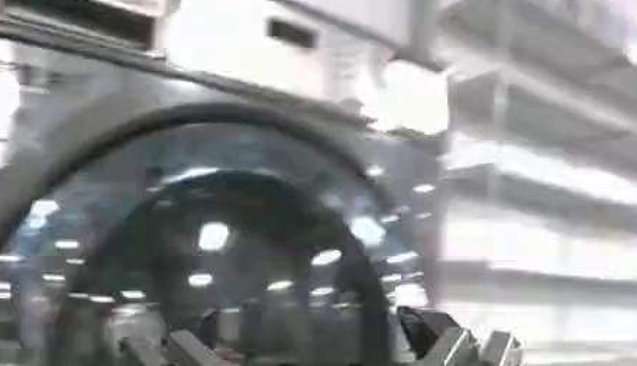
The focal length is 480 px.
Seen from the camera, of the surface at 159,84 and the surface at 534,115 the further one is the surface at 534,115.
In this photo, of the surface at 422,25 and the surface at 552,334, the more distant one is the surface at 552,334.
The surface at 571,232 sits two hundred fifty-five centimetres from the camera.
The z-distance from the camera to the surface at 372,126 is sixty-nine centimetres.
The distance from the surface at 159,84 to the surface at 422,25 is one hundred seventy centimetres.
Measured point to point, the surface at 521,211 and the surface at 372,126 are one hundred eighty-nine centimetres apart.
From where the picture was taken, the surface at 521,211 is about two hundred thirty-four centimetres away.
